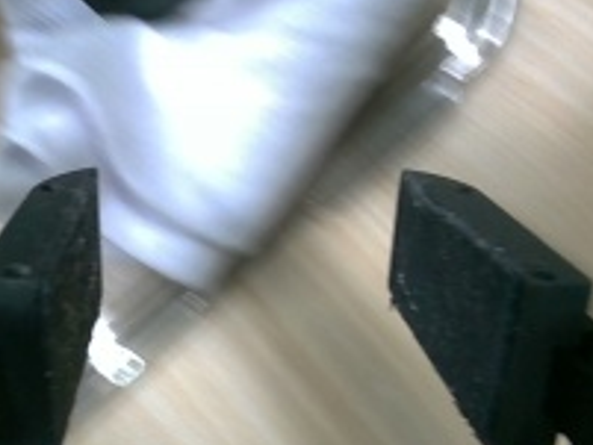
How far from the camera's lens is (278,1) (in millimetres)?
104

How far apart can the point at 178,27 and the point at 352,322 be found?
2.95 inches

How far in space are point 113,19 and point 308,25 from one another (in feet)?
0.131

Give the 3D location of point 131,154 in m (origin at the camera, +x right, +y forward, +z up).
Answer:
(-0.030, 0.113, 0.012)

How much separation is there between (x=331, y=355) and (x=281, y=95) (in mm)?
64

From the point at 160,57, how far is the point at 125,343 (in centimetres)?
7.1

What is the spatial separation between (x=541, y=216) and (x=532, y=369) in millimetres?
83

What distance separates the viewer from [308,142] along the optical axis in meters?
0.115

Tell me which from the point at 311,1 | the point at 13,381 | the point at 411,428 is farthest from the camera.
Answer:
the point at 411,428

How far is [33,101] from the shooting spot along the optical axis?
121 mm

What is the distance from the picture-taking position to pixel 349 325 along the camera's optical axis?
5.84 inches

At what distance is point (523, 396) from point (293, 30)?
64 mm

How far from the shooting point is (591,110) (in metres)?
0.153

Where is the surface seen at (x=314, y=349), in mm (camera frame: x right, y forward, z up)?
(3, 148, -28)

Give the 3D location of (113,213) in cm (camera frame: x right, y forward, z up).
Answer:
(-3.3, 11.3, 0.2)

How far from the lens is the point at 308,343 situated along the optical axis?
0.148 metres

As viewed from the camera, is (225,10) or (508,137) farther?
(508,137)

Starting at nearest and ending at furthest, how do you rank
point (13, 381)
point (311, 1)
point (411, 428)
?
point (13, 381) → point (311, 1) → point (411, 428)

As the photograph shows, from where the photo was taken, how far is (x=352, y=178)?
0.506ft

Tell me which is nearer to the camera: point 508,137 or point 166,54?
point 166,54

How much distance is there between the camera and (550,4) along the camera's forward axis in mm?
158

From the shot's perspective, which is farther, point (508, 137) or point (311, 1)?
point (508, 137)

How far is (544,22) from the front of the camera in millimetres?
158
